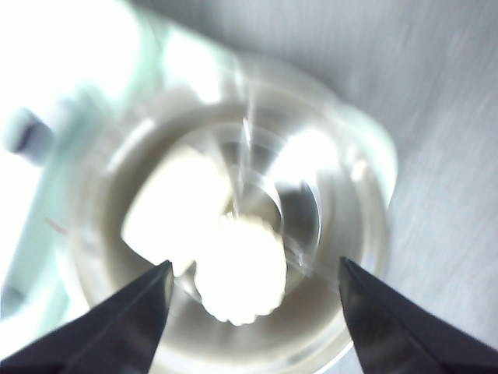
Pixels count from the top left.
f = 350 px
Robot self-check: advance 0.07 metres in gripper direction; still short of the ridged bun near (239, 272)? Write 1 for yes and 0 for no.

0

In the image from the wrist camera, what shift lines the gripper up on the ridged bun near (239, 272)? Use m. A rough figure will do.

left 0.01, down 0.04

Given the gripper's current pointing direction, how far ahead of the fingertips is the smooth oblong bun near (175, 206)? Use m. A rough figure will do. Just the number.

0.06

How much left-right adjustment before the fingers are lined up with the smooth oblong bun near (175, 206)? Use m. A rough figure will do.

left 0.04

